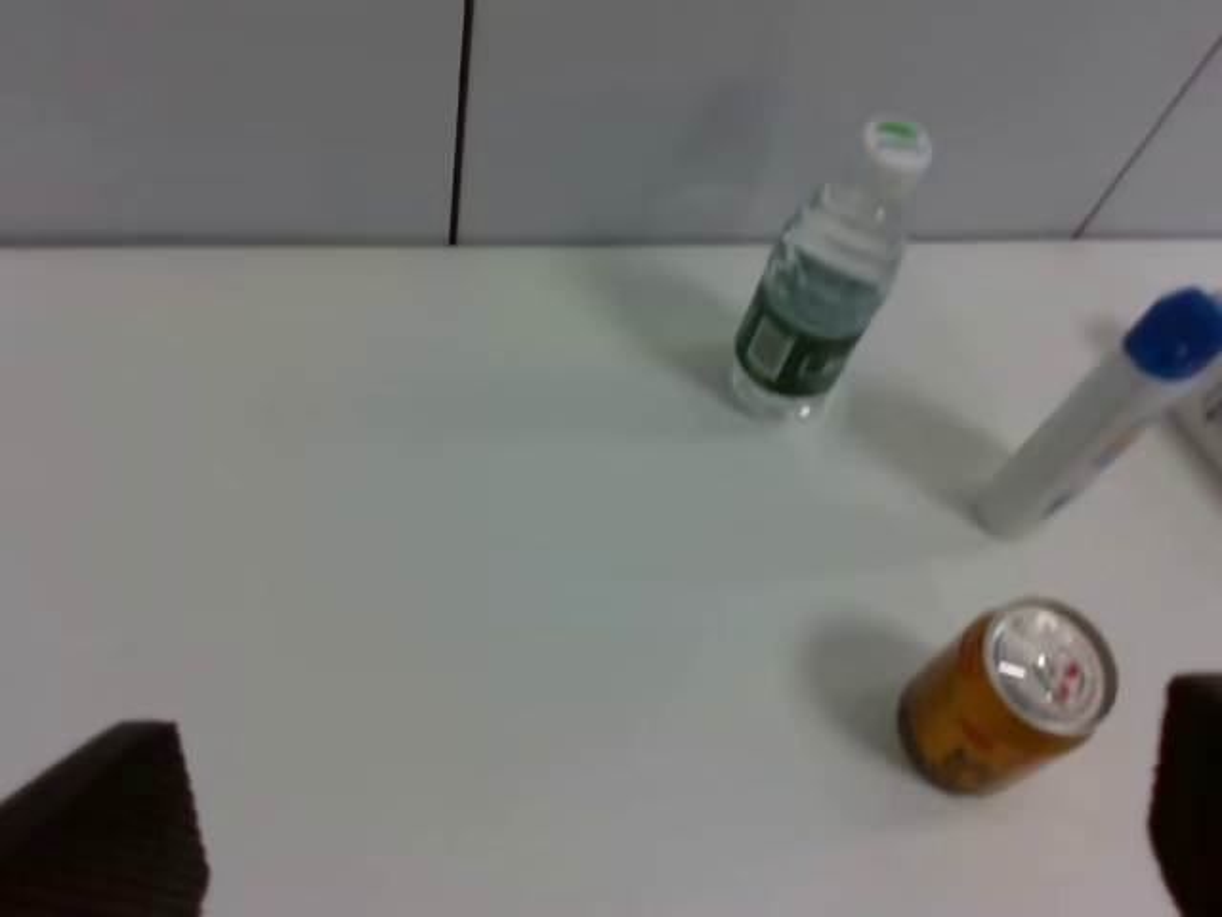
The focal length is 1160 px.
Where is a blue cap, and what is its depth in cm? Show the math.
Position in the image: (1173, 342)
Edges: (1150, 308), (1207, 364)
Apparent size = sqrt((1207 - 1150)^2 + (364 - 308)^2) = 80 px
Physical size ≈ 3.2 cm
Distance from the camera = focal length * physical size / apparent size = 1160 * 3.2 / 80 = 46.4 cm
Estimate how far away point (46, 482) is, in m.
0.50
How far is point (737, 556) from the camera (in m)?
0.56
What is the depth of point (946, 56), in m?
0.58
